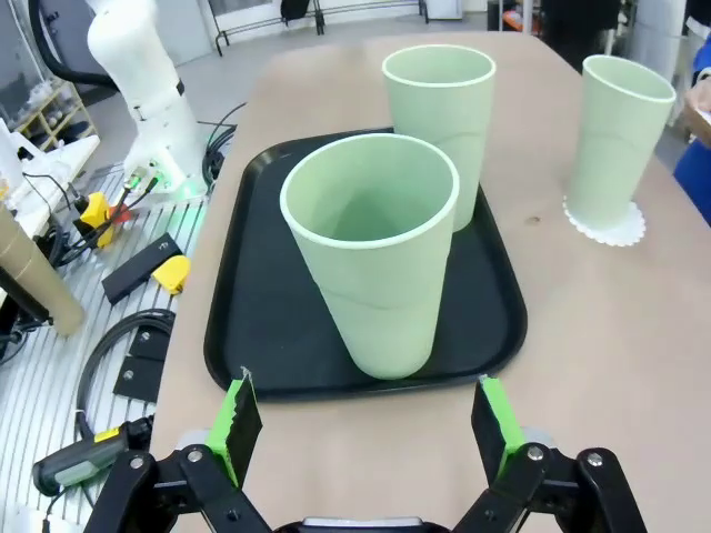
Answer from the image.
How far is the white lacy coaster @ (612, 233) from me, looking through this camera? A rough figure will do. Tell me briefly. The depth of the white lacy coaster @ (612, 233) is 351mm.
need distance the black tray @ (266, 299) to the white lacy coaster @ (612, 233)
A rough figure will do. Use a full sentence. The segment joining the black tray @ (266, 299) and the white lacy coaster @ (612, 233) has a length of 347mm.
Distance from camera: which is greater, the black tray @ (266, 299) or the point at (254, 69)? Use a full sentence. Comparing the point at (254, 69) and the black tray @ (266, 299), the more distant object is the point at (254, 69).
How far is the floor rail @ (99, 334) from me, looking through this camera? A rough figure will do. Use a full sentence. Looking through the camera, the floor rail @ (99, 334) is about 547mm away.
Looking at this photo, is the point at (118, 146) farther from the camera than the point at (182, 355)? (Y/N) Y
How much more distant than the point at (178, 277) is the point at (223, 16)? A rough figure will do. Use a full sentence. Relative to the camera, the point at (223, 16) is deeper than the point at (178, 277) by 2661mm.
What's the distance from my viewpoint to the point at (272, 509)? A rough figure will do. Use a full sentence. In camera coordinates, the point at (272, 509) has a depth of 245mm.
